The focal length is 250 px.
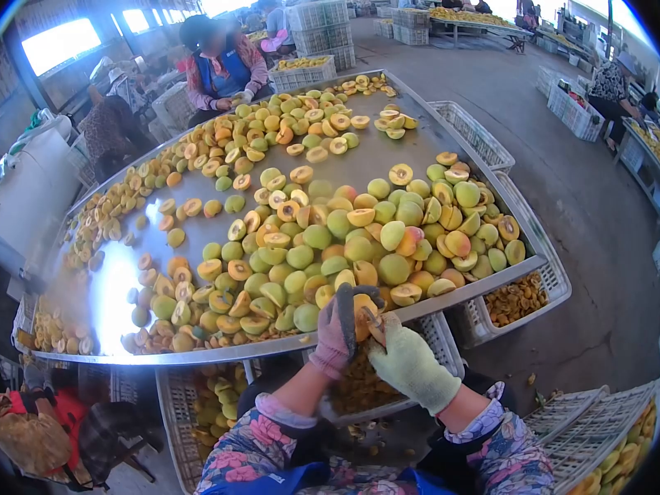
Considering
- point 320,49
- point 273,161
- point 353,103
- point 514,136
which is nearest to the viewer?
point 273,161

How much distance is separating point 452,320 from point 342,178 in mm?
580

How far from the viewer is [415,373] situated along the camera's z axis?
276 millimetres

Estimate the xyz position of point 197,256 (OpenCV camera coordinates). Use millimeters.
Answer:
(-373, 25, 644)

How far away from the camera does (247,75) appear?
3.383 feet

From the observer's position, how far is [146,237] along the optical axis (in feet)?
2.483

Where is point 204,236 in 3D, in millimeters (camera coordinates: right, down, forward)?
(-365, -33, 675)

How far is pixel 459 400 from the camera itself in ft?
0.807

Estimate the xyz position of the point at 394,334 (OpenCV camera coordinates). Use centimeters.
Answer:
(8.7, 11.7, 31.9)

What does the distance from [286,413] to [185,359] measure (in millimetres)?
277

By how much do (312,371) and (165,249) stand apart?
2.251 ft

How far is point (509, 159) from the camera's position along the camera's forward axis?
2.644 ft

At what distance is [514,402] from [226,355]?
0.923 m

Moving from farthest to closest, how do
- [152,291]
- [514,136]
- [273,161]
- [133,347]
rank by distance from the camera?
[514,136] → [273,161] → [152,291] → [133,347]

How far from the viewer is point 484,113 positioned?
1.436 metres

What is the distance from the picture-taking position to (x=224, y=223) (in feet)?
2.258

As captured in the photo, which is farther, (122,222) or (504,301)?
(122,222)

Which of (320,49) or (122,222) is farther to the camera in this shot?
(320,49)

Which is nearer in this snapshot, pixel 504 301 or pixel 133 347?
pixel 133 347

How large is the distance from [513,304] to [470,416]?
1.784ft

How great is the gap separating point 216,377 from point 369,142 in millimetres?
937

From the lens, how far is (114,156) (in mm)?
1264

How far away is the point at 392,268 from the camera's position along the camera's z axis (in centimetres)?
45.9
